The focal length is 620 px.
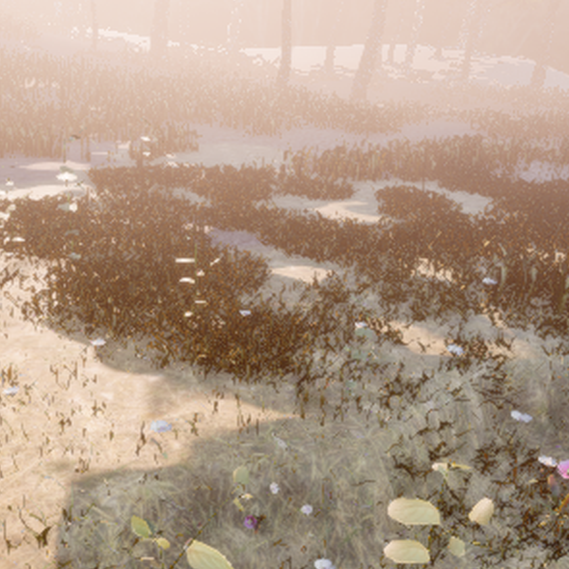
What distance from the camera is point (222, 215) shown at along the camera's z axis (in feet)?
62.6

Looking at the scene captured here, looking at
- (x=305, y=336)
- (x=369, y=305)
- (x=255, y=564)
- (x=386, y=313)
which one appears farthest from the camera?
(x=369, y=305)

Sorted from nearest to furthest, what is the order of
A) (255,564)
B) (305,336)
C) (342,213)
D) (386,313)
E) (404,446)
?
(255,564)
(404,446)
(305,336)
(386,313)
(342,213)

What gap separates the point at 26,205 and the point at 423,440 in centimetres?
1311

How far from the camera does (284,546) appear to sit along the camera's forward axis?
695 cm

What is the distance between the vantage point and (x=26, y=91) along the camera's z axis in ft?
115

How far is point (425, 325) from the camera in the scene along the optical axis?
11618 mm

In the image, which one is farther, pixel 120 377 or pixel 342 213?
pixel 342 213

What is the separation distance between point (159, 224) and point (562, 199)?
1425 cm

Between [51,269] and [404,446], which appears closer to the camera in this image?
[404,446]

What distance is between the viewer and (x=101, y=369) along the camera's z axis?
8962 millimetres

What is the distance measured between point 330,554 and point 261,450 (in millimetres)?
1463

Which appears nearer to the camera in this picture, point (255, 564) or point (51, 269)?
point (255, 564)

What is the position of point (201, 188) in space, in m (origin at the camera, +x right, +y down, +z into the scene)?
(-2.83, -3.04, 20.90)

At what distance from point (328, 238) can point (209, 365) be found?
7451mm

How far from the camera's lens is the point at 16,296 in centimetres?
1148

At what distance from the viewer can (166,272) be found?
12.4m

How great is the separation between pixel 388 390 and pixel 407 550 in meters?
3.77

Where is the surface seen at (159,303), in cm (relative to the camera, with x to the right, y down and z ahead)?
(-223, 36, 1075)

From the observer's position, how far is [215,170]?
953 inches

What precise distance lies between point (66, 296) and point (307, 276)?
207 inches

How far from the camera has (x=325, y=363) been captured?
31.8 ft

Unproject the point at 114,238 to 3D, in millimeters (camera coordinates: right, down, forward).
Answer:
(-4115, -1074, 14786)
